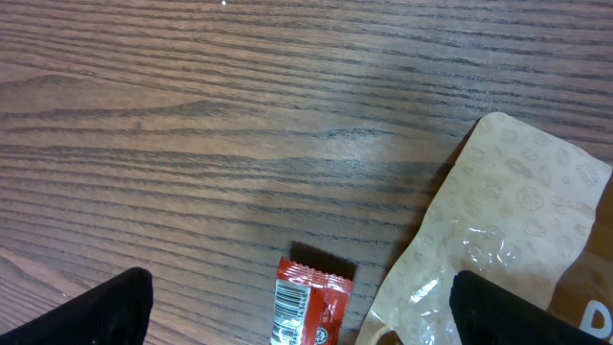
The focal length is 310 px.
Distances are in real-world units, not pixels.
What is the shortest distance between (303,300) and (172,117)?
4.19 inches

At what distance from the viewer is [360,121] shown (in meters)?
0.13

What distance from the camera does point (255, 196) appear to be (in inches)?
5.74

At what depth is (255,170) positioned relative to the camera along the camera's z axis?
0.14m

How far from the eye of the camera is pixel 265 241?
14.7 cm

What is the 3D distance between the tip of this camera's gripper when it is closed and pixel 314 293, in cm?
4.2

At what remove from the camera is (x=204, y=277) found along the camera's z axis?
16.1 cm

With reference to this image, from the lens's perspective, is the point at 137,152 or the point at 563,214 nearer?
the point at 563,214

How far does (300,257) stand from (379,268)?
36mm

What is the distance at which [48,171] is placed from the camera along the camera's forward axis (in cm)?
18.4

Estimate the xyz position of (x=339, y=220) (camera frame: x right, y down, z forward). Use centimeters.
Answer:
(1.5, 2.2, 13.5)

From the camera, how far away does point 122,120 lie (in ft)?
0.53

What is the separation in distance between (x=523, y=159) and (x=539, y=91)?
2.5 centimetres

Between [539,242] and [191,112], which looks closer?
[539,242]

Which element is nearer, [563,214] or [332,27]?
[563,214]

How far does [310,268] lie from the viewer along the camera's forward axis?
14.2 cm

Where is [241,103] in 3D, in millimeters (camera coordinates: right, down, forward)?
(-28, -31, 141)

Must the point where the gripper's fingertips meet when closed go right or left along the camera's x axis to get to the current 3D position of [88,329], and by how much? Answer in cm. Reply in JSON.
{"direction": "left", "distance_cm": 4.8}

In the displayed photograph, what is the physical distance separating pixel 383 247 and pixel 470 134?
0.186 feet

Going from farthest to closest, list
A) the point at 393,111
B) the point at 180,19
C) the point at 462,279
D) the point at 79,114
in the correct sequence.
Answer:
the point at 79,114 > the point at 180,19 > the point at 393,111 > the point at 462,279

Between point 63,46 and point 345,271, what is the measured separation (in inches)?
7.44

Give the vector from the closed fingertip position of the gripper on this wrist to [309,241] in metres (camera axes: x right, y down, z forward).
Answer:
(0.003, -0.003, 0.046)

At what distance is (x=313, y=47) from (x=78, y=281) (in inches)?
7.72

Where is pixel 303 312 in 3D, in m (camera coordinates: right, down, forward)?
(0.000, 0.062, 0.135)

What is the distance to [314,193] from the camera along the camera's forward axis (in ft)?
0.45

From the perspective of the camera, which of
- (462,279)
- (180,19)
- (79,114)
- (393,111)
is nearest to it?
(462,279)

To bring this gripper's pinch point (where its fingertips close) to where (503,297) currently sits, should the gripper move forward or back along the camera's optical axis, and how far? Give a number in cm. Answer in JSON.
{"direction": "back", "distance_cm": 2.1}
